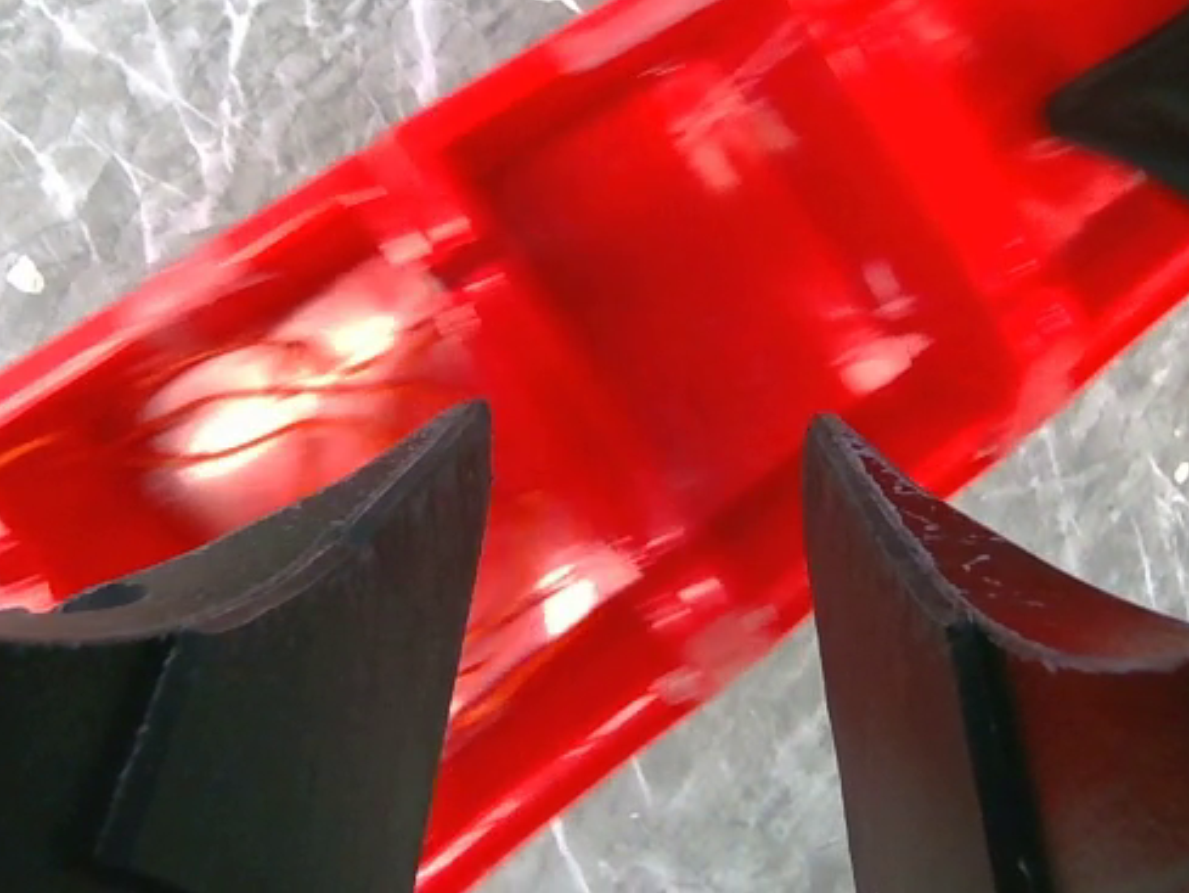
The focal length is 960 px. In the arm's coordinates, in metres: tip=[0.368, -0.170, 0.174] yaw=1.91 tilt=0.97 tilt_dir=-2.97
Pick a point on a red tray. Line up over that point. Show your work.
Red tray: pixel (769, 195)
Where the gripper would land: (546, 406)
Gap right in the image: about 0.062 m
Gap up in the image: about 0.065 m
Image right, in the arm's axes = (cos(yaw), sin(yaw)) = (cos(1.91), sin(1.91)) = (-0.333, 0.943)
Image up, in the arm's axes = (-sin(yaw), cos(yaw)) = (-0.943, -0.333)
Move = gap right * image right + gap up * image up = 0.062 * (-0.333, 0.943) + 0.065 * (-0.943, -0.333) = (-0.082, 0.037) m
Target = tip + move = (0.368, -0.170) + (-0.082, 0.037) = (0.286, -0.133) m
Length of the move = sqrt((-0.082)^2 + 0.037^2) = 0.090 m
Already lined up (within 0.02 m)? 0.090 >= 0.02, so no
